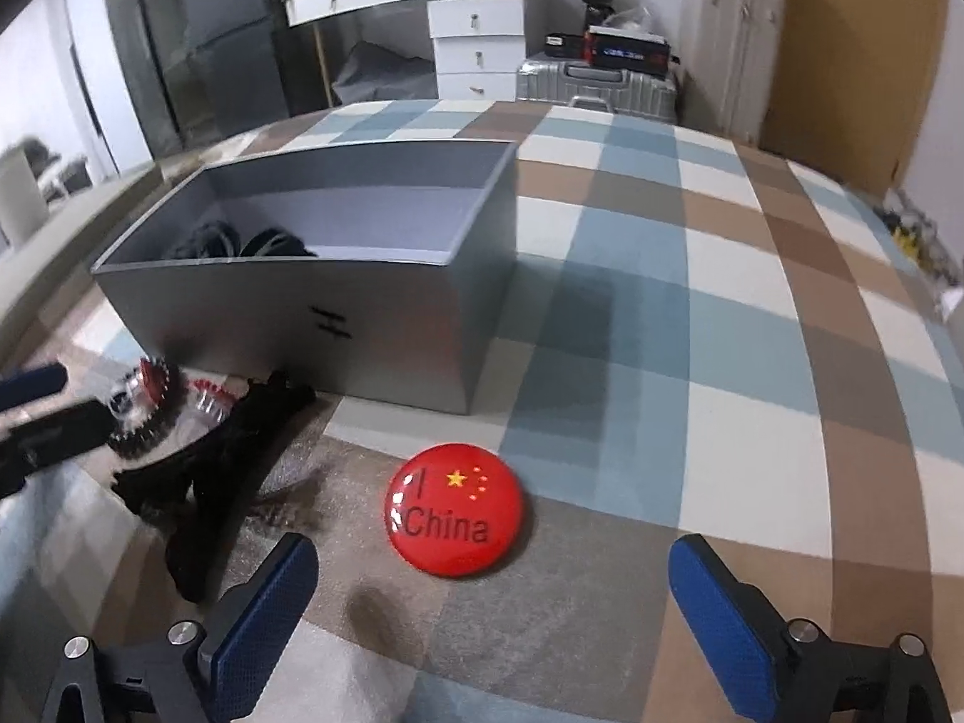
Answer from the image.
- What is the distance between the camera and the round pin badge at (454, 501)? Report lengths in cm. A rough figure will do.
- Somewhere near 13 centimetres.
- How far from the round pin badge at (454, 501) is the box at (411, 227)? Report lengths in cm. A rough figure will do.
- 14 centimetres
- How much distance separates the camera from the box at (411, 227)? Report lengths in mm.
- Somewhere near 201 millimetres.
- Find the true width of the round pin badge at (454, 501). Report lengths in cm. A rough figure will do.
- 4 centimetres wide.
